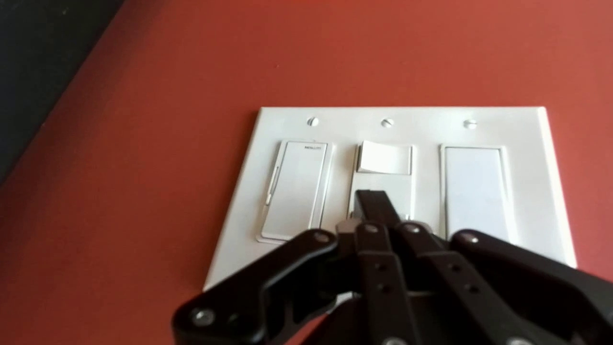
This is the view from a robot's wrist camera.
For my depth test, please say which of the surface at [232, 324] and the pale switch plate at pixel [425, 126] is the farther object. the pale switch plate at pixel [425, 126]
the depth at the small white rocker at pixel [386, 159]? about 181 mm
The paddle at pixel [294, 189] and the surface at [427, 15]: which of them is farther from the lens? the surface at [427, 15]
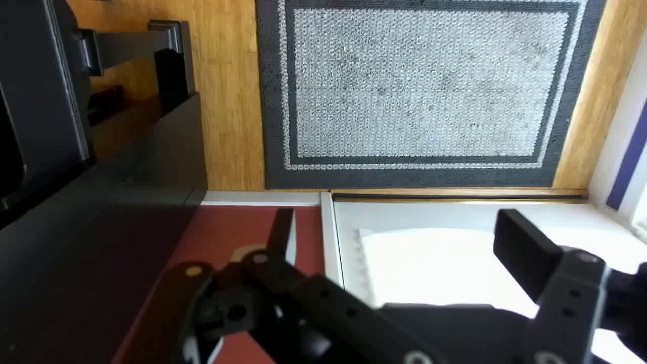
the depth at the wood floor at pixel [228, 101]? about 1283 mm
The surface at [239, 21] and the surface at [577, 335]: which of them is farther from the lens? the surface at [239, 21]
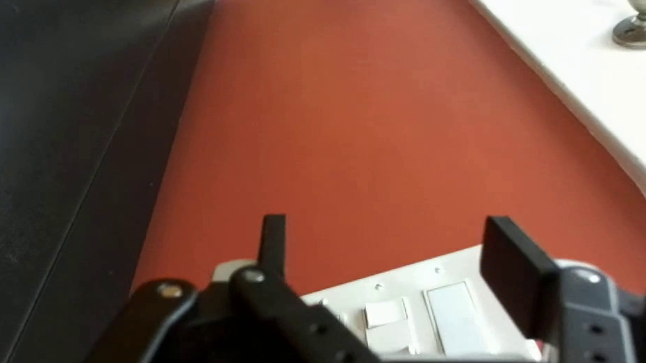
the depth at the switch at pixel [419, 288]? about 359 mm
The surface at [258, 94] and the surface at [217, 1]: which of them is farther from the lens? the surface at [217, 1]
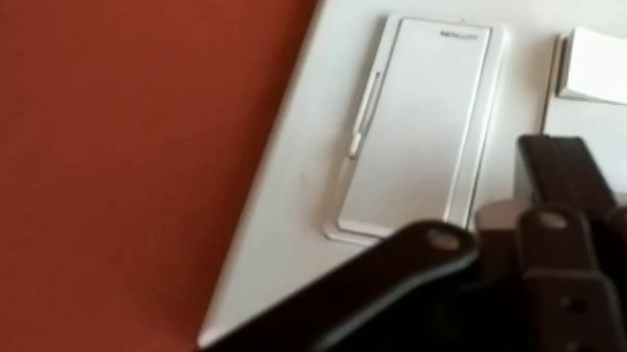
the depth at the piano-side switch at pixel [416, 128]? about 180 mm
